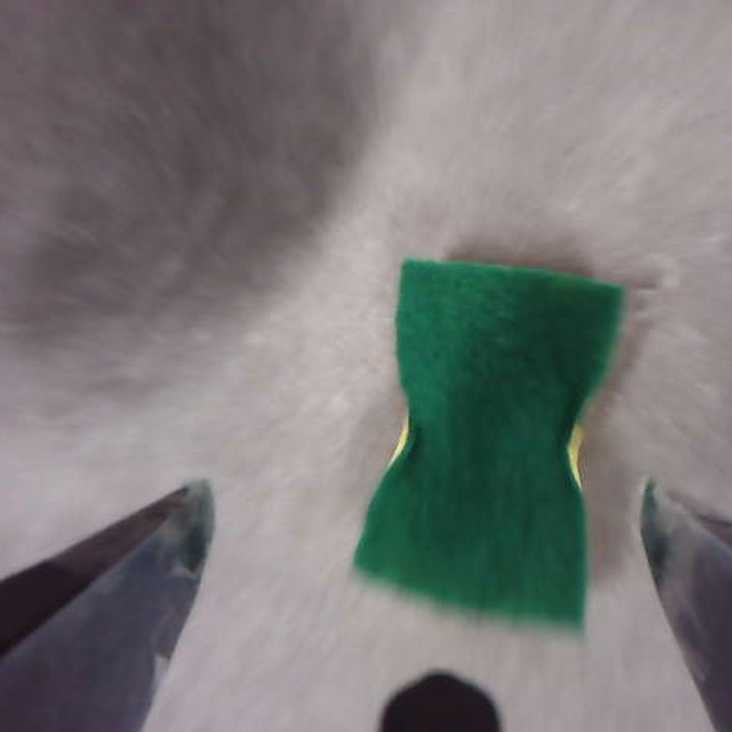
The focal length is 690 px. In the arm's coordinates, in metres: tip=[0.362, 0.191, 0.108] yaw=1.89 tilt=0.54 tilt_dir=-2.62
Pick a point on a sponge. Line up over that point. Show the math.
Sponge: pixel (476, 526)
Going straight down, the gripper lands at: (454, 490)
Error right in the image: about 0.006 m
Error up in the image: about -0.009 m
Image right, in the arm's axes = (cos(yaw), sin(yaw)) = (cos(1.89), sin(1.89)) = (-0.314, 0.949)
Image up, in the arm's axes = (-sin(yaw), cos(yaw)) = (-0.949, -0.314)
Move = error right * image right + error up * image up = 0.006 * (-0.314, 0.949) + (-0.009) * (-0.949, -0.314) = (0.007, 0.009) m
Target = tip + move = (0.362, 0.191) + (0.007, 0.009) = (0.369, 0.200) m
Length of the move = sqrt(0.007^2 + 0.009^2) = 0.011 m
Lined up before moving (within 0.02 m)? 0.011 < 0.02, so yes
